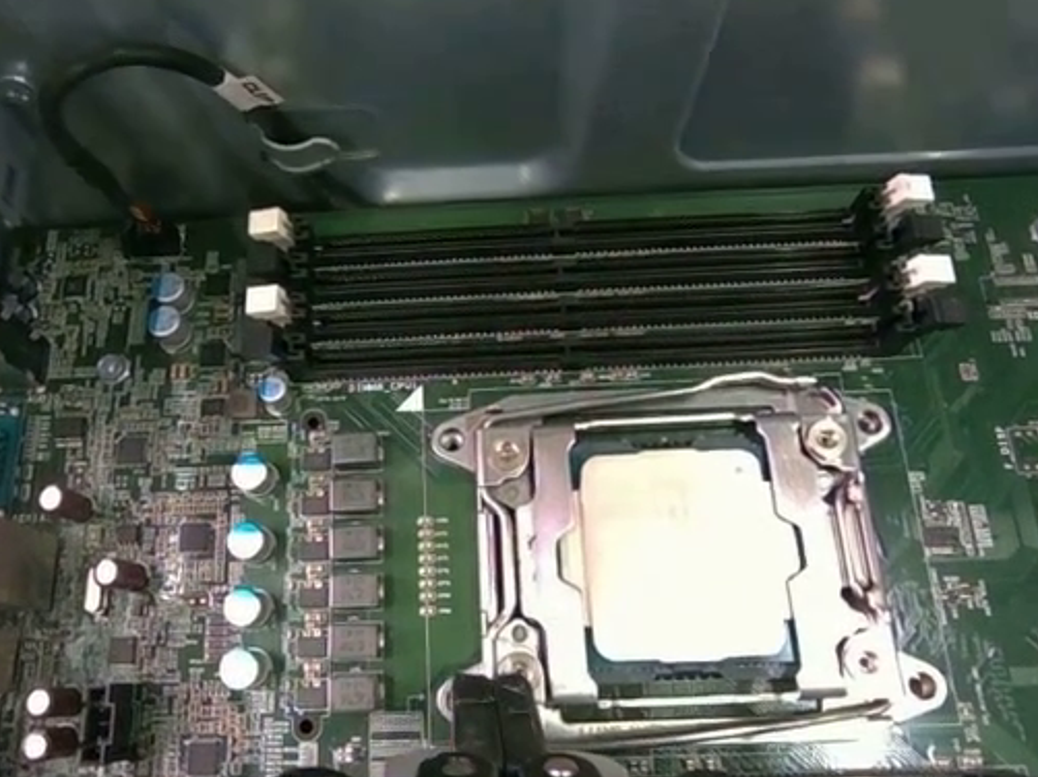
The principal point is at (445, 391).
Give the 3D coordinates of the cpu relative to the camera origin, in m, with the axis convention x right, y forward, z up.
(0.050, 0.169, -0.033)
